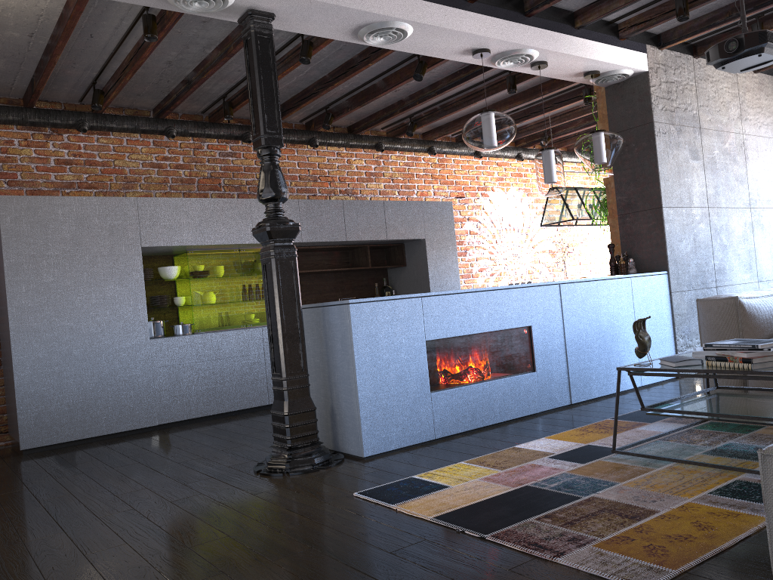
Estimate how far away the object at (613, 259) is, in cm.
545.5
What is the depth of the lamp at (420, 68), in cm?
522.1
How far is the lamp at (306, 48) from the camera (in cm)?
463.8
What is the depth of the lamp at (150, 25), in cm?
403.0
